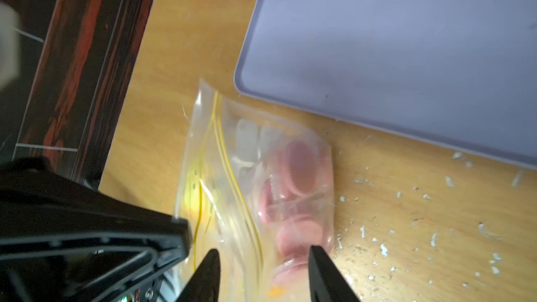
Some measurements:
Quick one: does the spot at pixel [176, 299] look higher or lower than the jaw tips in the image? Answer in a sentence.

The spot at pixel [176, 299] is lower in the image.

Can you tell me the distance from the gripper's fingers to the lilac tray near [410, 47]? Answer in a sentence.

The gap between the jaw tips and the lilac tray near [410, 47] is about 26.0 centimetres.

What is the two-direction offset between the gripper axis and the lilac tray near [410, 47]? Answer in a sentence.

To line the gripper up with the lilac tray near [410, 47] in its own frame, it should move 16.5 centimetres to the right and 7.2 centimetres up.

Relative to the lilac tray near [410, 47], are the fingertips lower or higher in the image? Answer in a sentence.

The fingertips are lower in the image.

